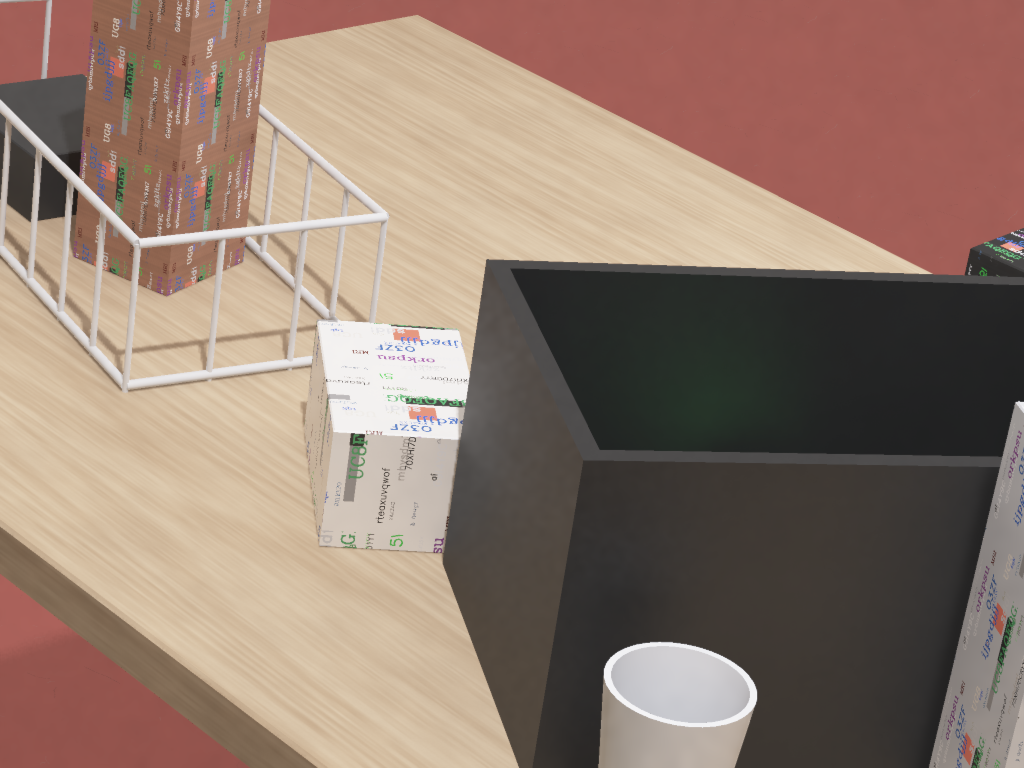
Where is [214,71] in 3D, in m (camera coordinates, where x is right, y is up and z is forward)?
(-0.170, 0.178, 1.702)

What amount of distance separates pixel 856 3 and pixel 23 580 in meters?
3.97

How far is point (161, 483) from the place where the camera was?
1.54 m

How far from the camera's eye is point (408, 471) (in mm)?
1493

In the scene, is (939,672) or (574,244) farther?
(574,244)

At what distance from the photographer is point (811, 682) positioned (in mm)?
1342

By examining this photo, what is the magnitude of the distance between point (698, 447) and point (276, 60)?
28.14 inches

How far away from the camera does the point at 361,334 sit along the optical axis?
62.15 inches

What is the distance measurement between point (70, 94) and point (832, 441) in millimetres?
616

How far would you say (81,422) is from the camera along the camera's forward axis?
1591 millimetres

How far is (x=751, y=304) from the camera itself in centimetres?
146.6

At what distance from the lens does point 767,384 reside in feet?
4.89

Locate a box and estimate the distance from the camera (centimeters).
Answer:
(384, 433), 148.2 centimeters

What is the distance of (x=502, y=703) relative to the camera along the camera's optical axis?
1385 mm

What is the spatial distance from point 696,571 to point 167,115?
538 mm

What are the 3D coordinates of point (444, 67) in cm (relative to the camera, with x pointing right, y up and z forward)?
(-4.9, 22.7, 214.4)

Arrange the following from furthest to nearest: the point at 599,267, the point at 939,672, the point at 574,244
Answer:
the point at 574,244 → the point at 599,267 → the point at 939,672

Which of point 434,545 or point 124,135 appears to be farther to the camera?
point 124,135
